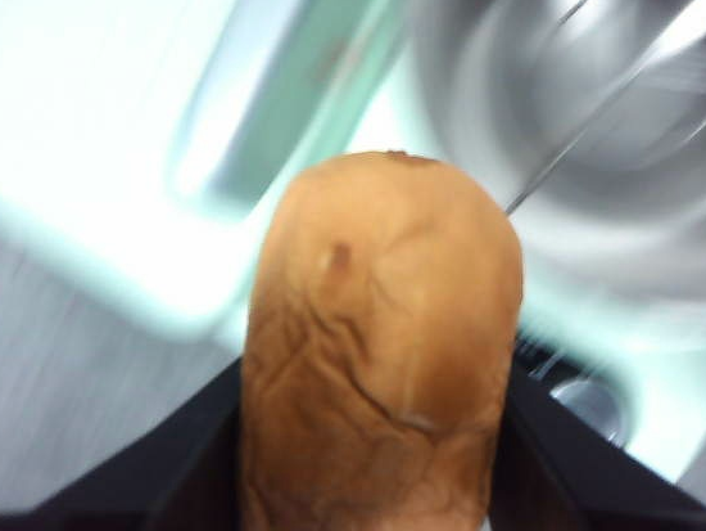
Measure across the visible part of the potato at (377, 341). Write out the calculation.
Physical size ≈ 4.3 cm
Opposite edges: (246, 340), (514, 344)
Size in pixels = √((514 − 246)² + (344 − 340)²) = 268 px
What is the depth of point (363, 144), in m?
0.248
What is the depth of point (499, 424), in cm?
9.0
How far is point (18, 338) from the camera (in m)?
0.343
